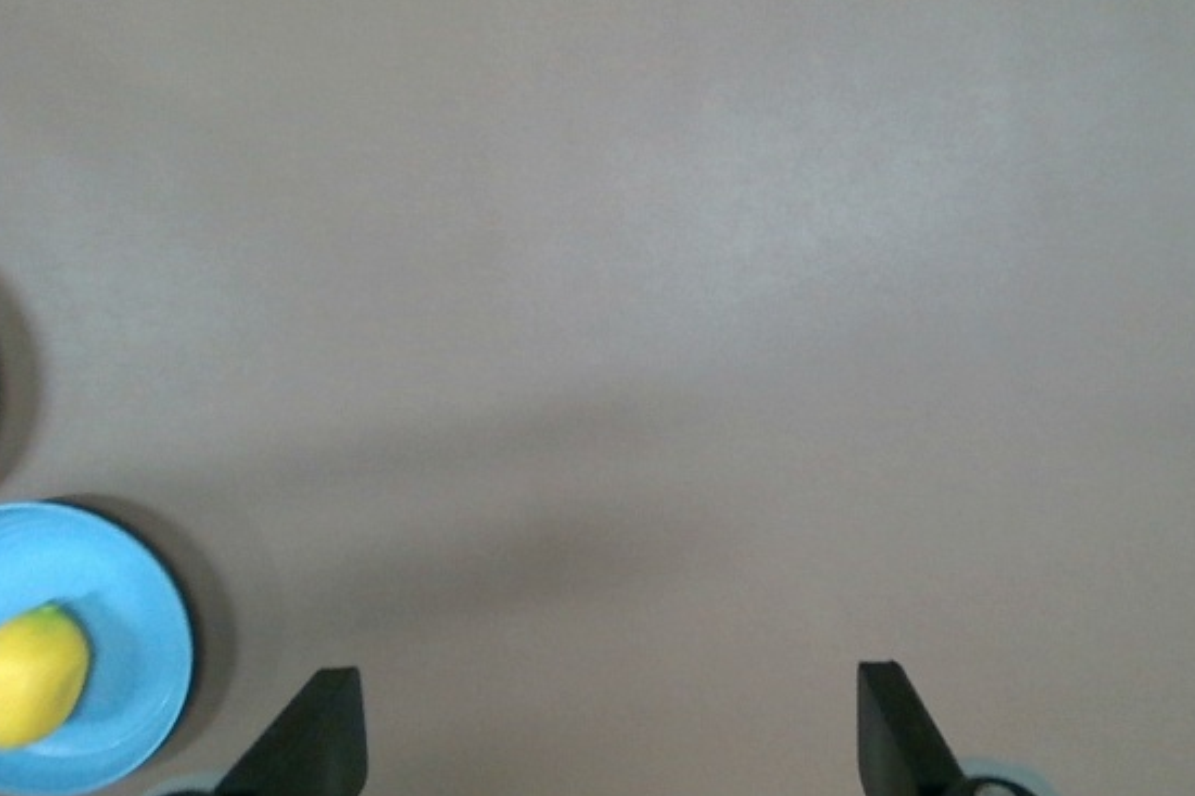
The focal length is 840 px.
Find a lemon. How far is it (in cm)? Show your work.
Location: (29, 669)
Edge pixels: (30, 610), (30, 742)
Size in pixels = 742 - 610 = 132 px
True size ~ 8.2 cm
Distance = focal length * true size / size in pixels = 840 * 8.2 / 132 = 52.2 cm
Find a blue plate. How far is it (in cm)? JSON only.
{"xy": [35, 551], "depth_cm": 56.4}
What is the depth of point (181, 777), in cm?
58.5
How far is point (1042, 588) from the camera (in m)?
0.563
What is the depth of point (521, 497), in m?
0.562
